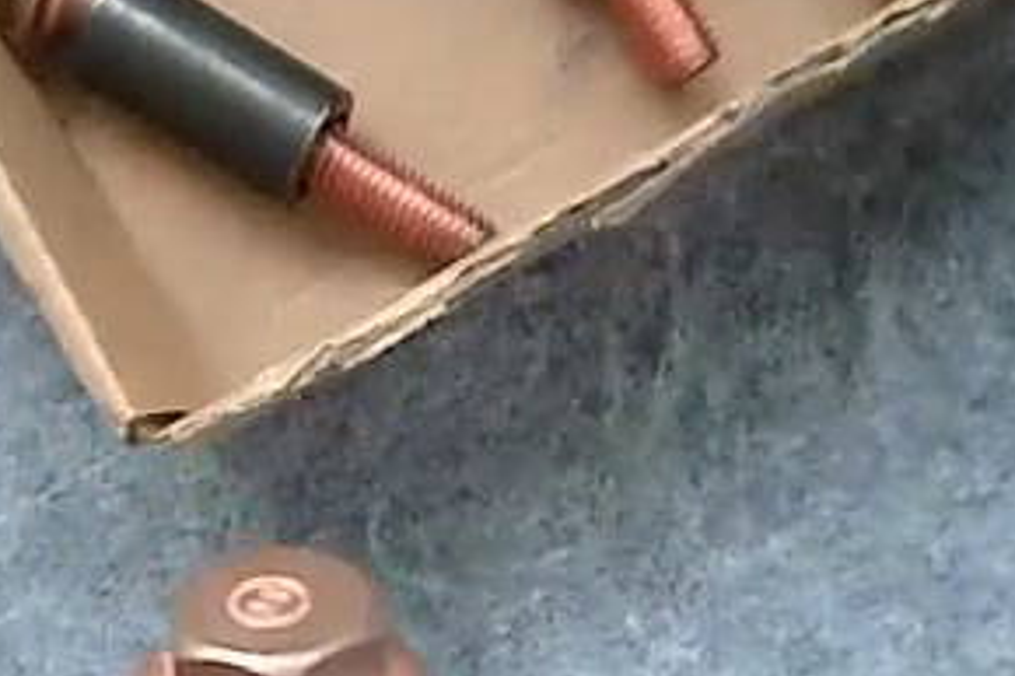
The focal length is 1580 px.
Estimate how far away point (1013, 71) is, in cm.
21.0
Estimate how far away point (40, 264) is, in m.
0.174
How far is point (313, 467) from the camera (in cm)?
22.6
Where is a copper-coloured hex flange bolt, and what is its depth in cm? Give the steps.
Pixel: (131, 33)
Endpoints: (201, 152), (271, 47)
Size in the image = sqrt((271 - 201)^2 + (152 - 47)^2) = 126 px
Real size: about 1.6 cm
Distance = focal length * real size / size in the image = 1580 * 1.6 / 126 = 20.1 cm
